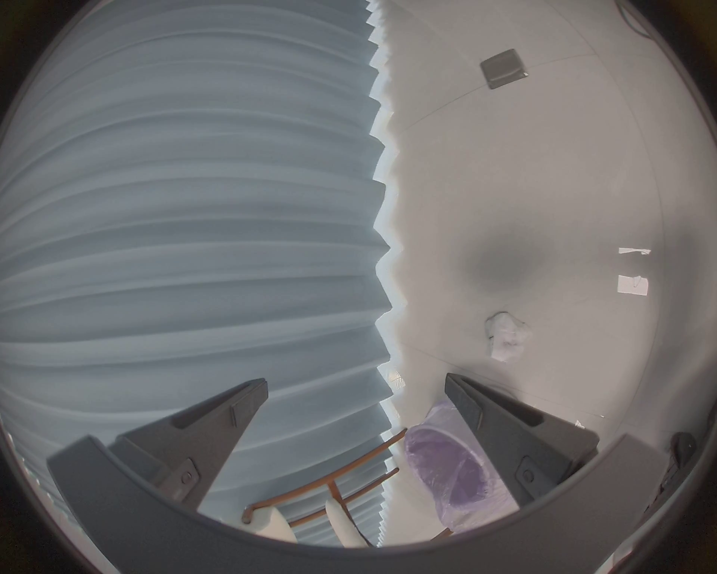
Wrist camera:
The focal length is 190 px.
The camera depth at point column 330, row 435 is 646 millimetres.
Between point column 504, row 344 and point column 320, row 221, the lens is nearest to point column 504, row 344.
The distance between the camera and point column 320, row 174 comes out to 501 millimetres.
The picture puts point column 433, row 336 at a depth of 575 millimetres.
